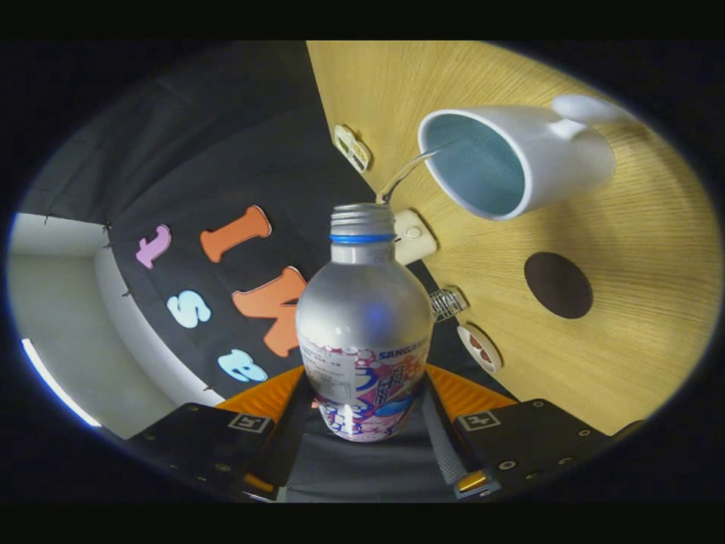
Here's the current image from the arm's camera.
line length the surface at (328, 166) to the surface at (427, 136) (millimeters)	717
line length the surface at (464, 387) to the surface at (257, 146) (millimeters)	926
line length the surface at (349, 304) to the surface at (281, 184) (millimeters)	788
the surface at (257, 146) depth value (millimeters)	703
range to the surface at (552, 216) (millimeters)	152
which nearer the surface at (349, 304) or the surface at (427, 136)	surface at (349, 304)
